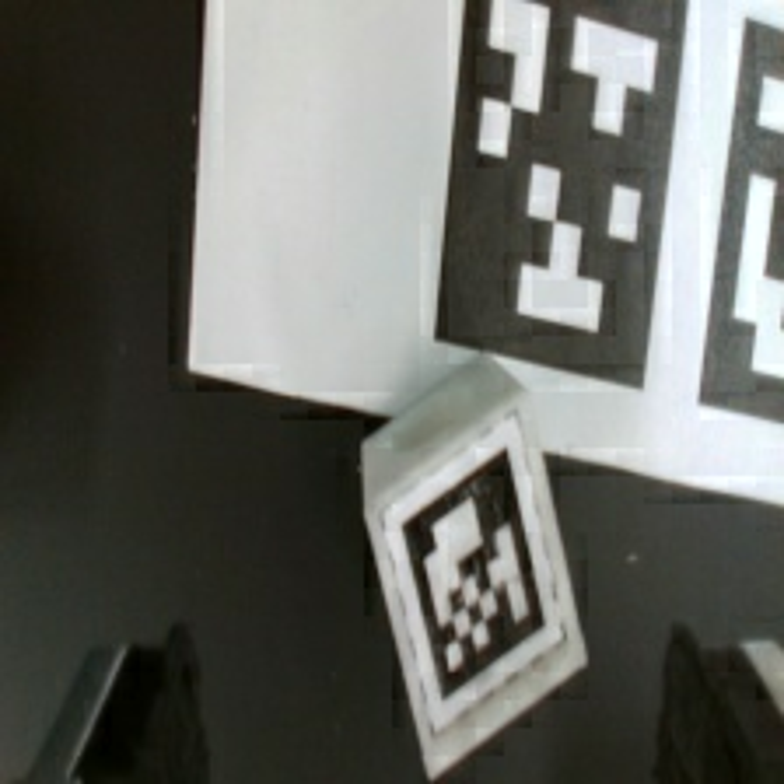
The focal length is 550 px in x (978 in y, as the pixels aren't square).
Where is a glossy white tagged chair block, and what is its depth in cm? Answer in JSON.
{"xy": [460, 516], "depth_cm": 9.5}
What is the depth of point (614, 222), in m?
0.121
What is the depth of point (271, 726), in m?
0.127
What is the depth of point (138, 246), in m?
0.115
